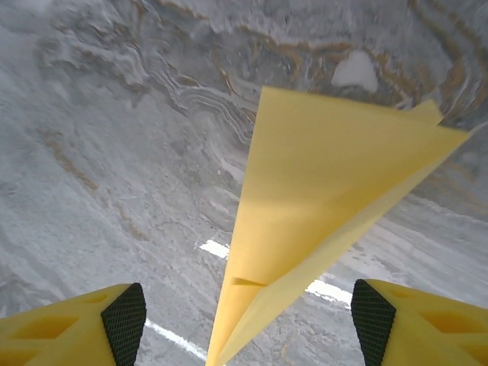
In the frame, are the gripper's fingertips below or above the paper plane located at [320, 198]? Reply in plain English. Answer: The gripper's fingertips appear below the paper plane located at [320, 198] in the frame.
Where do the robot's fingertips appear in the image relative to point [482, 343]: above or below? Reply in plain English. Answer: In the image, the robot's fingertips are above point [482, 343].
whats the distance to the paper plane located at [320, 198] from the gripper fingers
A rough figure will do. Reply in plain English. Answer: Distance from the fingertips to the paper plane located at [320, 198]: 8 cm.
